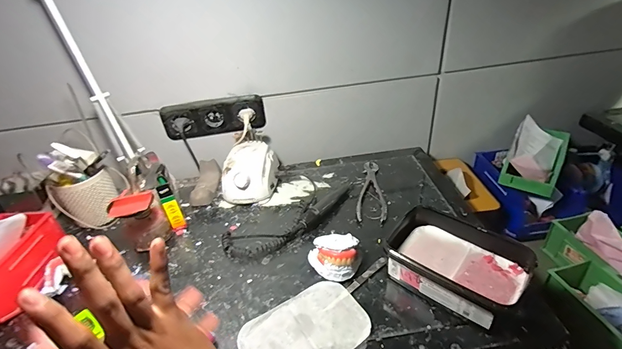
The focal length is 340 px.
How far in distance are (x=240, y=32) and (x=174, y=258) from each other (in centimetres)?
42.8

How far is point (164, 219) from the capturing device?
24.37 inches

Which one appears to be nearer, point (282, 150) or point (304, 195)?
point (304, 195)

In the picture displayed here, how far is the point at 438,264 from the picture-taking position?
50.8 centimetres

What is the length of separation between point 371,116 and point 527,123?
1.135 feet

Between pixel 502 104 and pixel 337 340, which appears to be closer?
pixel 337 340

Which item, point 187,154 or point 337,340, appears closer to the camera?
point 337,340

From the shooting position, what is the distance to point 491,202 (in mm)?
752

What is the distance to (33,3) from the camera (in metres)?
0.569

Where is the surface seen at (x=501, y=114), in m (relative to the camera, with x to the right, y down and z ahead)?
(0.497, -0.157, 0.892)

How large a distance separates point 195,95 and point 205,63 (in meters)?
0.086

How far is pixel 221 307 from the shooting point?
507 millimetres

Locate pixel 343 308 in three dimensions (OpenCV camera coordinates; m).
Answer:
(0.046, 0.193, 0.489)

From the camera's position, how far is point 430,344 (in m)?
0.444

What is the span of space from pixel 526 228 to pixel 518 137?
20.4 cm

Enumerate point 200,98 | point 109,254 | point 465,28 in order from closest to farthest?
point 109,254 → point 200,98 → point 465,28

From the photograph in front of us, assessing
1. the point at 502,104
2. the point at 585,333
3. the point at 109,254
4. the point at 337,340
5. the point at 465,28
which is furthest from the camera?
the point at 502,104

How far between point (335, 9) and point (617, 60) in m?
0.699

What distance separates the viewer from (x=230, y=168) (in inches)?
27.19

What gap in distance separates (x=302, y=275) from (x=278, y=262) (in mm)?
55

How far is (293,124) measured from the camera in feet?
2.585

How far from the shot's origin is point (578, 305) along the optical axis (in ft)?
1.858

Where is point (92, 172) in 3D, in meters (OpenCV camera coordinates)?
(-0.400, -0.004, 0.626)
